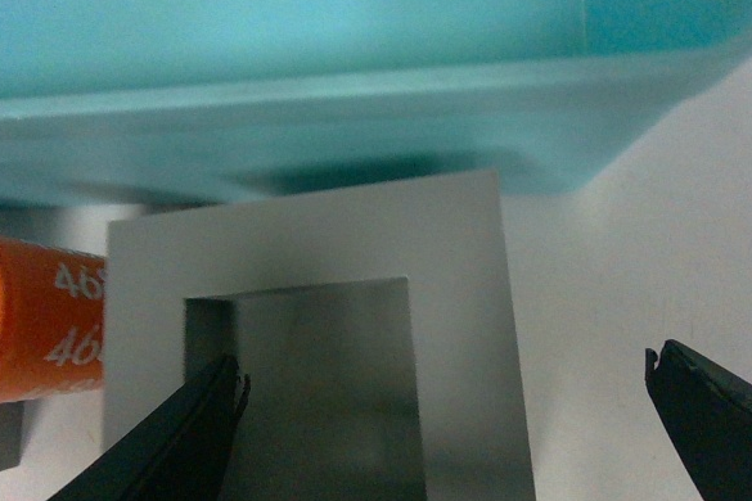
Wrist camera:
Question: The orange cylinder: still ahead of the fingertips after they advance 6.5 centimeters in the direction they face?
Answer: No

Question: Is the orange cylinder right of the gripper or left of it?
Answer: Left

